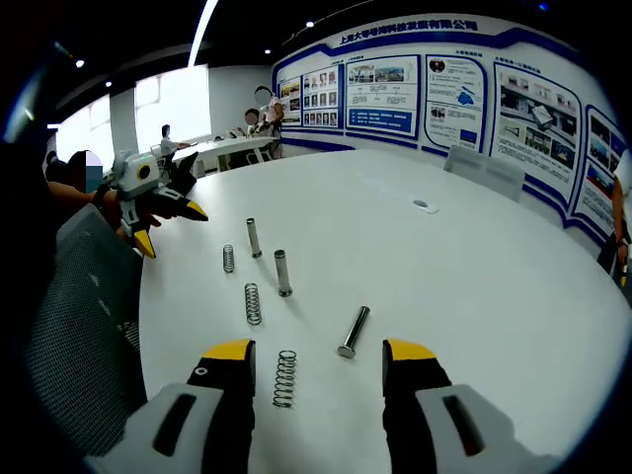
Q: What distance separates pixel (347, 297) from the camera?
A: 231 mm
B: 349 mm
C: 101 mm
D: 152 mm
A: A
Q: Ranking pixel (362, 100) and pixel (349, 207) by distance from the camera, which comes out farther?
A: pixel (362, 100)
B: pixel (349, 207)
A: A
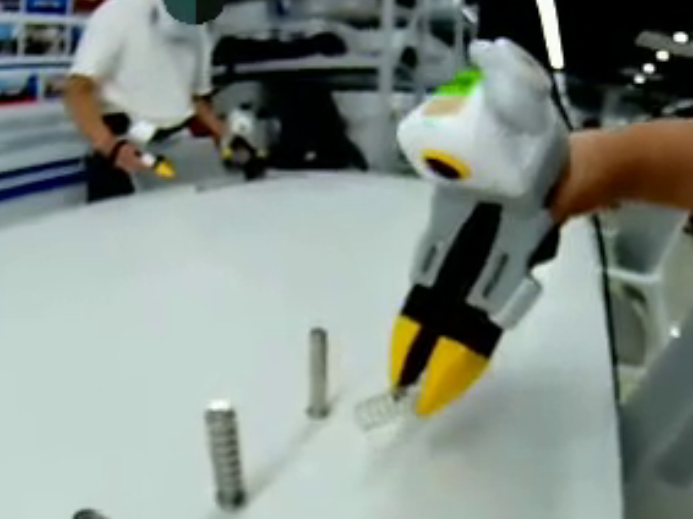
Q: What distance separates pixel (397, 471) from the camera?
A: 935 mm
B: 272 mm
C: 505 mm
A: B
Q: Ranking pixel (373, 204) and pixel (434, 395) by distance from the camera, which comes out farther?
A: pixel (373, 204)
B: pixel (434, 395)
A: A
